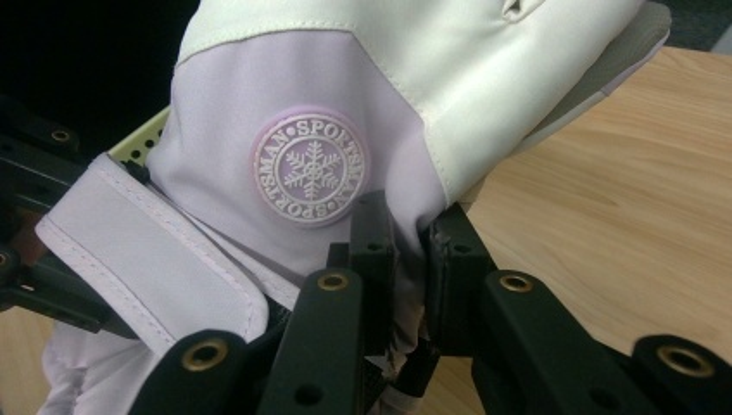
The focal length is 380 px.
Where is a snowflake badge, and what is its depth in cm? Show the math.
Pixel: (311, 172)
Endpoints: (278, 211), (340, 119)
Size in pixels = sqrt((340 - 278)^2 + (211 - 119)^2) = 111 px
Actual size ≈ 2.8 cm
Depth = focal length * actual size / size in pixels = 380 * 2.8 / 111 = 9.6 cm
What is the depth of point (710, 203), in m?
0.25
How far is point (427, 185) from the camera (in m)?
0.09
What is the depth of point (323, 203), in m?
0.10
